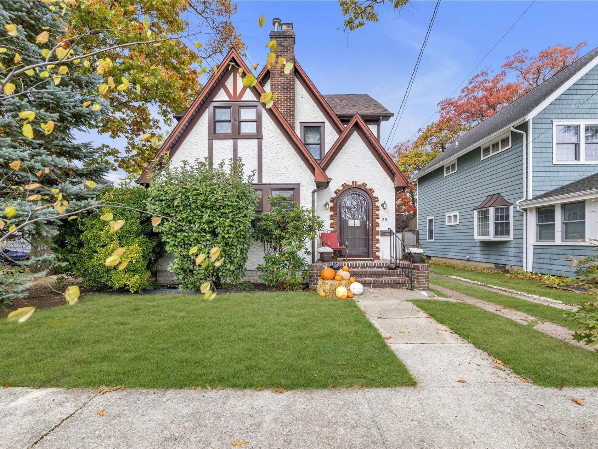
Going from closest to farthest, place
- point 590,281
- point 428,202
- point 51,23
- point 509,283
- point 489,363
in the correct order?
point 590,281 → point 489,363 → point 51,23 → point 509,283 → point 428,202

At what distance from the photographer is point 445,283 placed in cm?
976

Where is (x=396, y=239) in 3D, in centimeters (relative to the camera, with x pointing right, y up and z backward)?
(335, -50, -995)

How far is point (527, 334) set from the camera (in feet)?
15.6

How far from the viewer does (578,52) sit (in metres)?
19.5

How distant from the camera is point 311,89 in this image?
11023 millimetres

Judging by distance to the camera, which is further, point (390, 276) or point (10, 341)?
point (390, 276)

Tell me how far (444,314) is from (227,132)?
793cm

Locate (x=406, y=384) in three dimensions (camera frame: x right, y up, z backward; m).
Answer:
(1.21, -1.80, -3.27)

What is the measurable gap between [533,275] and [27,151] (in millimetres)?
14998

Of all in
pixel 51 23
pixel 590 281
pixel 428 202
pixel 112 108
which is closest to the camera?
pixel 590 281

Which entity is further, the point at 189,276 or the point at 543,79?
the point at 543,79

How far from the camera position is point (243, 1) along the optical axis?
7841 millimetres

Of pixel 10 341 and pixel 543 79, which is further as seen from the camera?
pixel 543 79

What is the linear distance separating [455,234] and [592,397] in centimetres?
1380

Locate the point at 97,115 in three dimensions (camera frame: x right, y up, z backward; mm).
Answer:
(-4927, 2666, -7079)

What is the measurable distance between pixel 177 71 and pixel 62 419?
43.8ft

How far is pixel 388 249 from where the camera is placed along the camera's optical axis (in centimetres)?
1022

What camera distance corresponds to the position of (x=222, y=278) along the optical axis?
7.60 metres

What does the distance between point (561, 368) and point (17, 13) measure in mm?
11183

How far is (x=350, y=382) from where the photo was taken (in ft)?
10.7

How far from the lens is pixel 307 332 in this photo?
185 inches

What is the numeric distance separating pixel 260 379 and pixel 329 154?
824 centimetres
